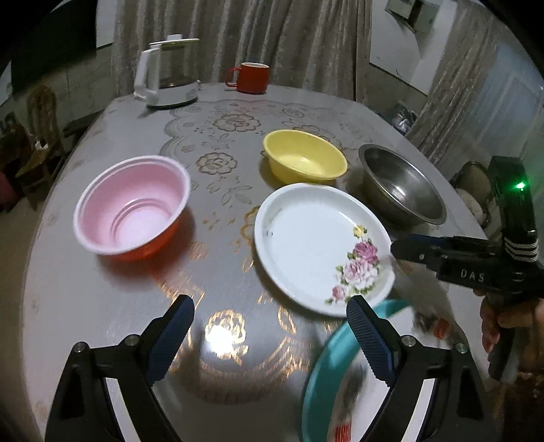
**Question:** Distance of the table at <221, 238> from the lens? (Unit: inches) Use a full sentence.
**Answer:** The z-distance from the camera to the table at <221, 238> is 7.9 inches.

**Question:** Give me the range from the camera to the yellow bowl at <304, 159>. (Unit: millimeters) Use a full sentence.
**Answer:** From where the picture was taken, the yellow bowl at <304, 159> is about 303 millimeters away.

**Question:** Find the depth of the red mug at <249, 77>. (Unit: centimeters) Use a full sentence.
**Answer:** In camera coordinates, the red mug at <249, 77> has a depth of 43.5 centimeters.

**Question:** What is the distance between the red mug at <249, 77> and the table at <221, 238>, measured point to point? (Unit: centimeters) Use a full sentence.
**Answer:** The straight-line distance between the red mug at <249, 77> and the table at <221, 238> is 48.8 centimeters.

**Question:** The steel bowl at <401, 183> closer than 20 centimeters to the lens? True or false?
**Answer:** false

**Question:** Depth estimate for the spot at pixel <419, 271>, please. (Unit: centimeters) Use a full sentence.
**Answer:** In camera coordinates, the spot at pixel <419, 271> has a depth of 22.6 centimeters.

